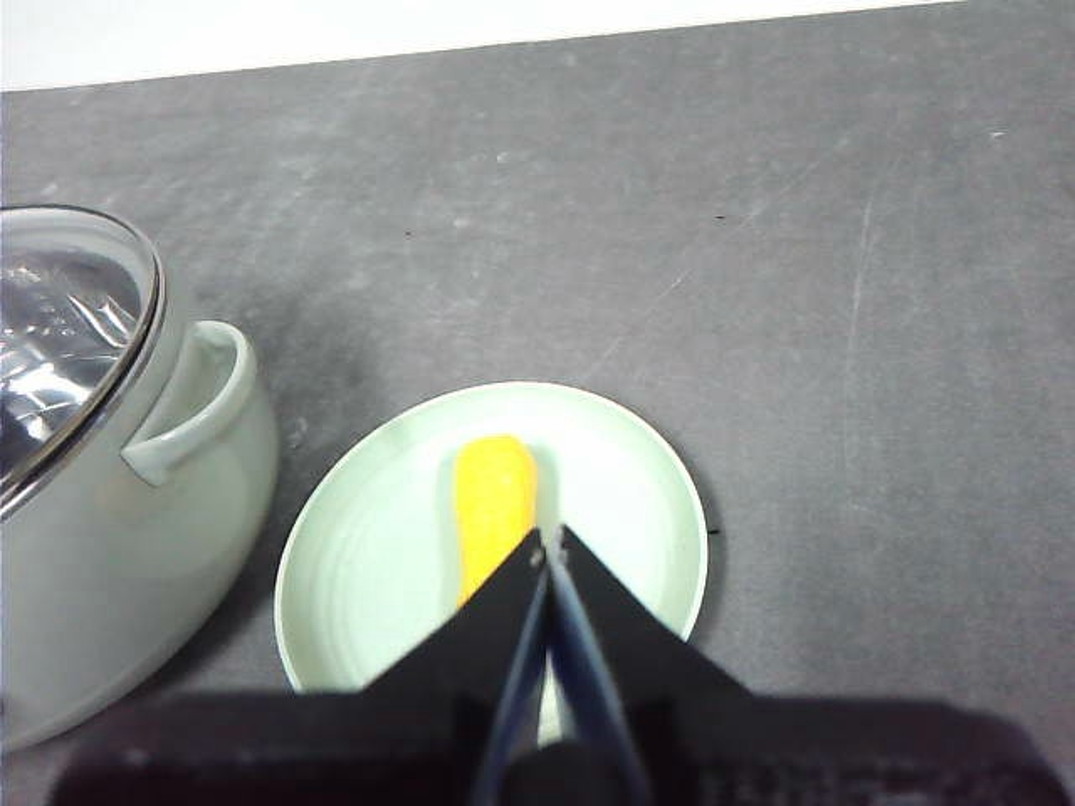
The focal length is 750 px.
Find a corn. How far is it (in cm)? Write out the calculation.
Pixel: (494, 504)
Endpoints: (456, 520), (536, 520)
Apparent span = 536 - 456 = 80 px
Physical span ≈ 3.7 cm
Distance = focal length * physical span / apparent span = 750 * 3.7 / 80 = 34.7 cm
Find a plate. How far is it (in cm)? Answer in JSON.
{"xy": [360, 571], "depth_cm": 37.2}
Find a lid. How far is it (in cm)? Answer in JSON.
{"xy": [68, 355], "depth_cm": 43.2}
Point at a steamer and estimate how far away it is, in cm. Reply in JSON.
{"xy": [145, 504], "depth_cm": 30.2}
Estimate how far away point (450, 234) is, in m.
0.55
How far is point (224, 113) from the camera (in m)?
0.73
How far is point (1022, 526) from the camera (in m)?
0.34
